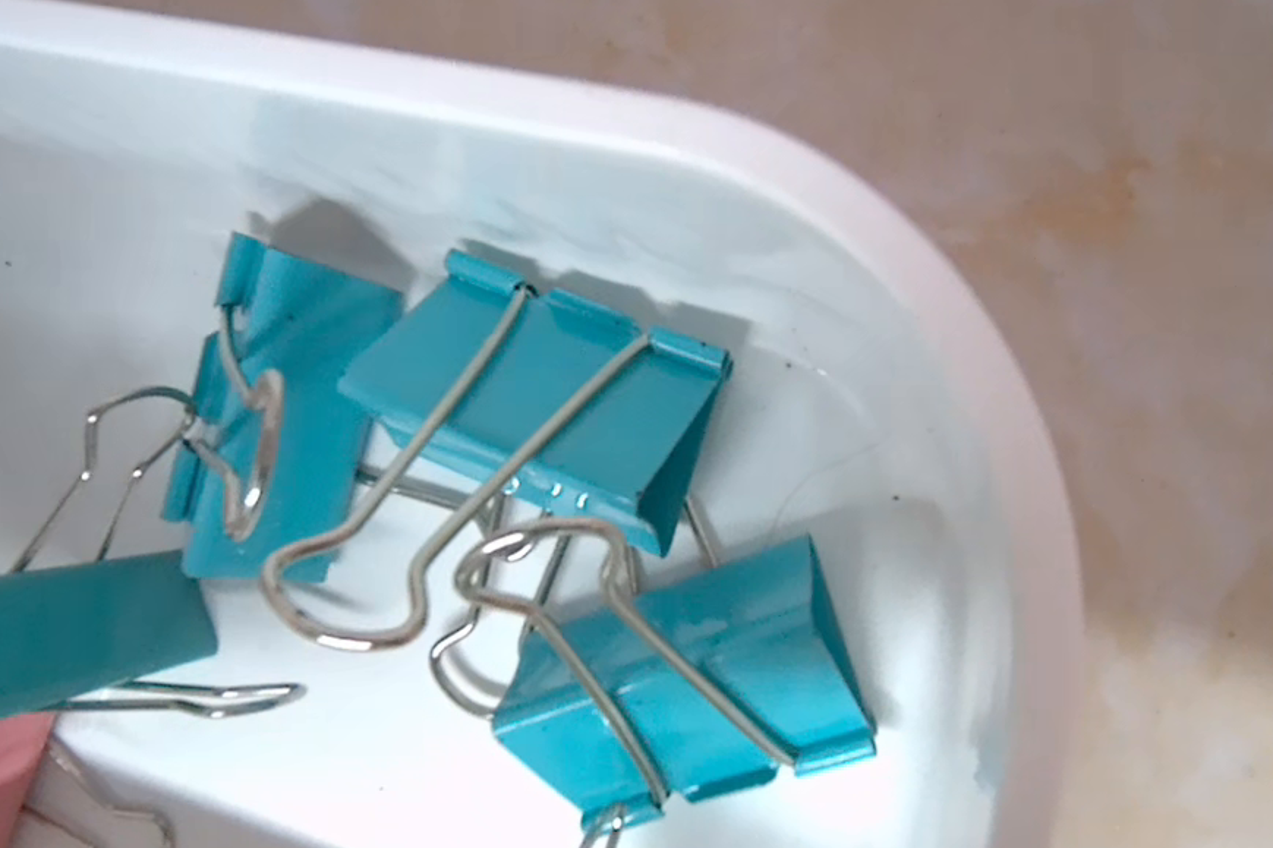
Any idea how wide the teal binder clip at pixel 298,317 is? Use cm. Round it. Tell me briefly.
Somewhere near 3cm.
